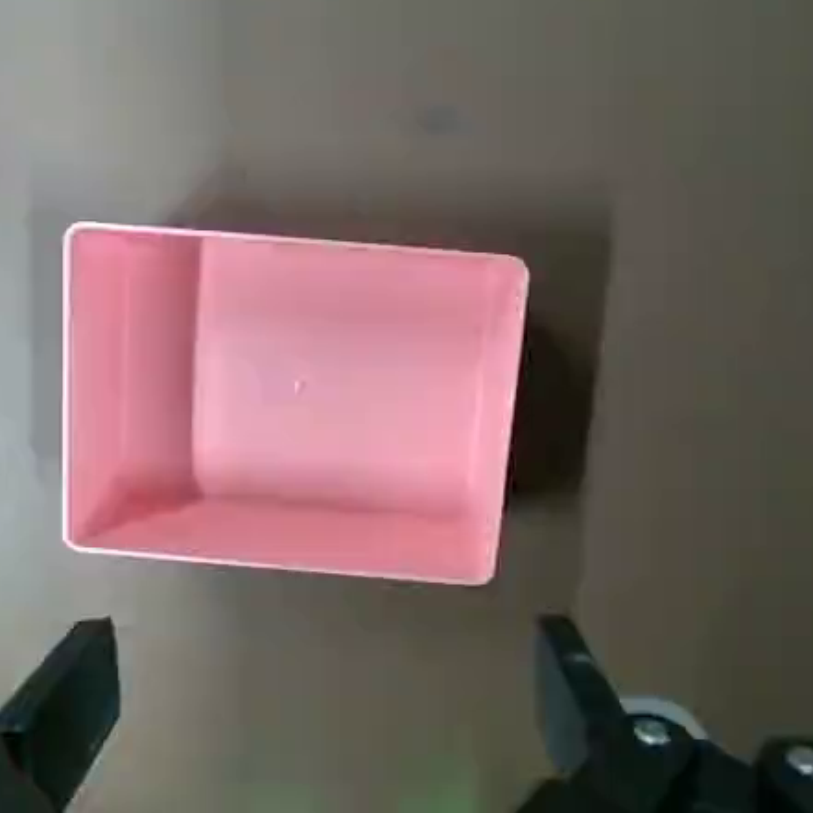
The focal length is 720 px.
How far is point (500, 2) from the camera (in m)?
0.552
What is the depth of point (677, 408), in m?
0.604
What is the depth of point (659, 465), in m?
0.613
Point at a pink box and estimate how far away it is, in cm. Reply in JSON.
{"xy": [294, 399], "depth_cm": 60.4}
